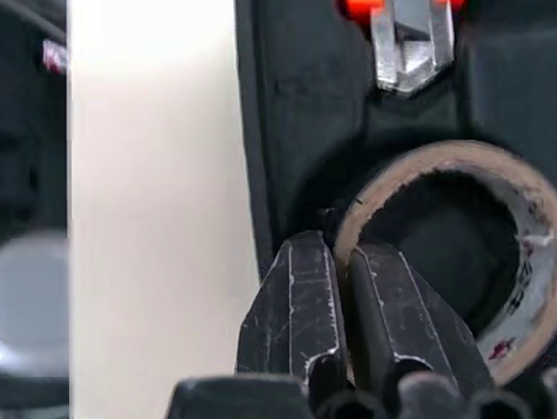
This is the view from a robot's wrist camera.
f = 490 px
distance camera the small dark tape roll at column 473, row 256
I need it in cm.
11
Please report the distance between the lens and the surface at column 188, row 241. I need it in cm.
13
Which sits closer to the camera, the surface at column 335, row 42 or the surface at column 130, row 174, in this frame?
surface at column 335, row 42
